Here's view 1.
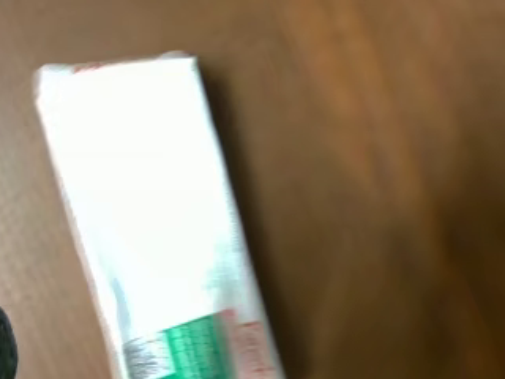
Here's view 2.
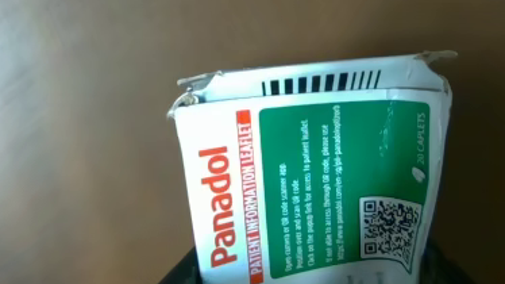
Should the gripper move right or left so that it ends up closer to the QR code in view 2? right
